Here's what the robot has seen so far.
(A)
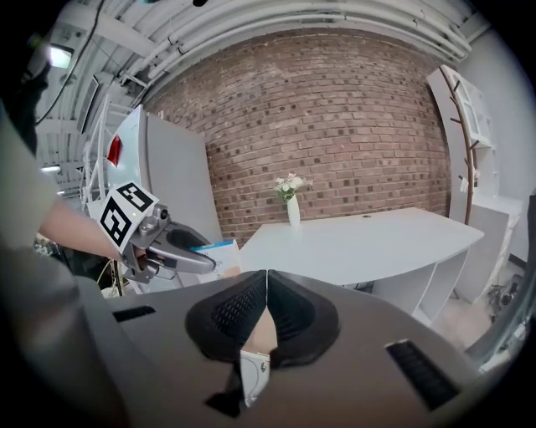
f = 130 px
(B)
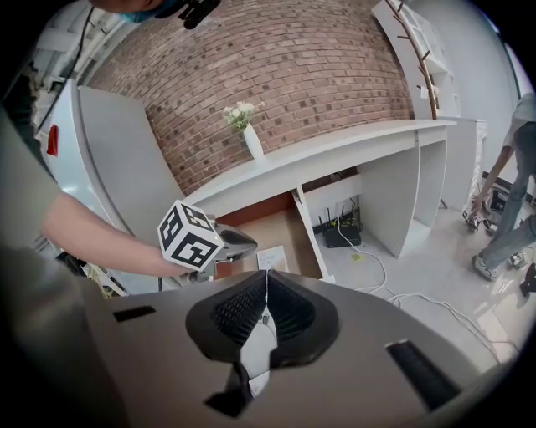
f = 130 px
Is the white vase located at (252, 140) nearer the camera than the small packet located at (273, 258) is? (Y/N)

N

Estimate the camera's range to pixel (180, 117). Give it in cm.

61.5

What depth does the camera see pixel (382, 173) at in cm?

53.7

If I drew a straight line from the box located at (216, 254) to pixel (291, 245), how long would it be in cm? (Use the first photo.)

43.3

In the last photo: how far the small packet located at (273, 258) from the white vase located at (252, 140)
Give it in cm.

61.1

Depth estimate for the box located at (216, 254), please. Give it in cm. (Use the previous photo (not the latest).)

19.0

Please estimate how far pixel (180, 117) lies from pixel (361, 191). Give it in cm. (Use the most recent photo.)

133.9

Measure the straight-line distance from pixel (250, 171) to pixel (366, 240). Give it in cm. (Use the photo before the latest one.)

80.8

